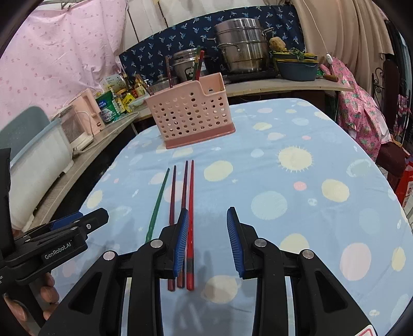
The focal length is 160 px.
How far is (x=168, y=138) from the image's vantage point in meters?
0.392

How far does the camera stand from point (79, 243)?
0.290ft

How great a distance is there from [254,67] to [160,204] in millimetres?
797

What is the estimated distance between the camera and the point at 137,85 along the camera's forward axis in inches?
37.81

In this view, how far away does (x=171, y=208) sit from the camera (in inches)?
9.58

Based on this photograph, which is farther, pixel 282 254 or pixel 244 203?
pixel 244 203

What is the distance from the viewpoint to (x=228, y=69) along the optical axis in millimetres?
767

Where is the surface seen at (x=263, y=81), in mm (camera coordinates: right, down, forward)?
(276, -457, 663)

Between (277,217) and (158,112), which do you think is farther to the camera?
(158,112)

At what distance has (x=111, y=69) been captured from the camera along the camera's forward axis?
2.988 ft

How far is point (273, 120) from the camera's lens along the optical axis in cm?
37.1

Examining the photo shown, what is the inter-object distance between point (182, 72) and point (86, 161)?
0.732 m

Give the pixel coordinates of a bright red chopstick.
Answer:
(191, 207)

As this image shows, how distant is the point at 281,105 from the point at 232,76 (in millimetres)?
406

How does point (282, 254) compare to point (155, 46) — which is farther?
point (155, 46)

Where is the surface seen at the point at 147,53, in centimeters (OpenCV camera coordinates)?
(-47.4, -94.6, 93.3)

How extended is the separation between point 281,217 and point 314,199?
0.055m

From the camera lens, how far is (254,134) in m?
0.342
